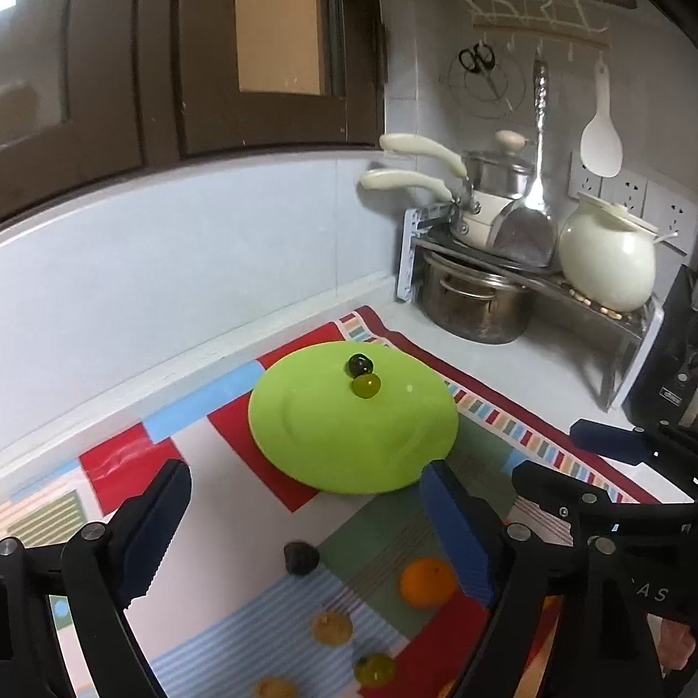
<question>Is it a mistake to try to cover the dark round fruit near x=302, y=557 with a cloth cut exactly to the outline of the green plate near x=332, y=440?</question>
<answer>no</answer>
<question>If the ratio of the length of the dark round fruit near x=302, y=557 to the length of the green plate near x=332, y=440 were reported as greater than 1, would that be an error?</question>
<answer>yes</answer>
